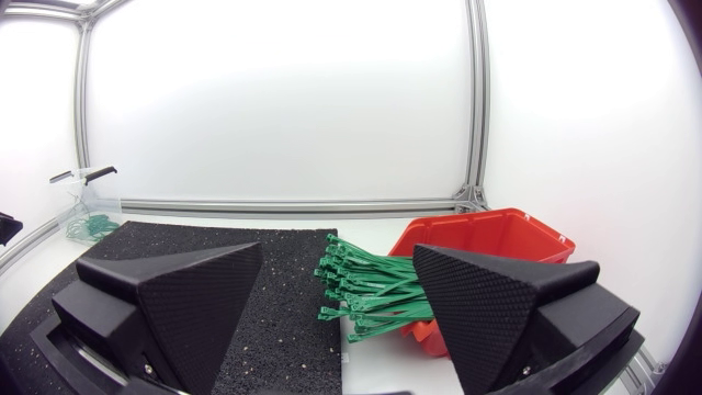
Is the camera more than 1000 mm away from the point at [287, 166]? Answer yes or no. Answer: No.
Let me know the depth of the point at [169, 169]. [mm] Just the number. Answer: 618
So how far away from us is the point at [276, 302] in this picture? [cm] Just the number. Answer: 31.2
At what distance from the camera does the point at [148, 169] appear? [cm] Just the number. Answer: 61.5
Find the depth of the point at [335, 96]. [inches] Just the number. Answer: 22.8
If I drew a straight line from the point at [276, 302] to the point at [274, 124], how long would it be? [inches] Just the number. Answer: 16.9
